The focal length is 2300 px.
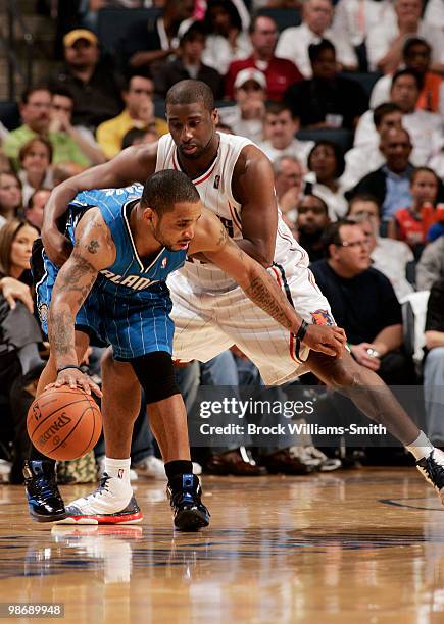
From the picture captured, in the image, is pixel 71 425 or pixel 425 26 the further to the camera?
pixel 425 26

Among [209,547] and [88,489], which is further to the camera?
[88,489]

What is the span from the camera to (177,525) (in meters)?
8.31

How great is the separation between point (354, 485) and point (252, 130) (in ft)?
23.6

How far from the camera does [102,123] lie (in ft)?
64.2

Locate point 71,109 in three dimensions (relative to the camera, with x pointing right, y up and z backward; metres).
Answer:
(-1.27, 1.72, -19.50)

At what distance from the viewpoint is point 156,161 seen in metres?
9.51

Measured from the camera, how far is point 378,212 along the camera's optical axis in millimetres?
16547

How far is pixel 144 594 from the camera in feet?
18.6

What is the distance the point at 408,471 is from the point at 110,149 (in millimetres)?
5796

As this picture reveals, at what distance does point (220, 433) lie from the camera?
13.5 meters

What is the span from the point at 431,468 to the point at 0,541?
1.85 metres

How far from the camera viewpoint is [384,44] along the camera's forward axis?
2166 cm

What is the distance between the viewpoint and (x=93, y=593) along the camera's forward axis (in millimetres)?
5707

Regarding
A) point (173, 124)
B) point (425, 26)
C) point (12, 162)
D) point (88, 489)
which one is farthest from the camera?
point (425, 26)

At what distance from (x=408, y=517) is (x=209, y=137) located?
172 cm

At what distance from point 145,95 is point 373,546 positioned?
38.0 feet

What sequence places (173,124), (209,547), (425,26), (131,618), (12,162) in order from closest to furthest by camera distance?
1. (131,618)
2. (209,547)
3. (173,124)
4. (12,162)
5. (425,26)

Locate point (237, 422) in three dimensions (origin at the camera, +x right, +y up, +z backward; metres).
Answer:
(0.09, -0.66, -13.67)

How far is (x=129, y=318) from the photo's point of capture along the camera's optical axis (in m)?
8.72

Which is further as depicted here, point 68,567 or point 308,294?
point 308,294

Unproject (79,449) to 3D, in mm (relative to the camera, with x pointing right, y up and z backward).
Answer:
(-479, -460, -7719)

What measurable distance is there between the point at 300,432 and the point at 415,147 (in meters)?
6.11
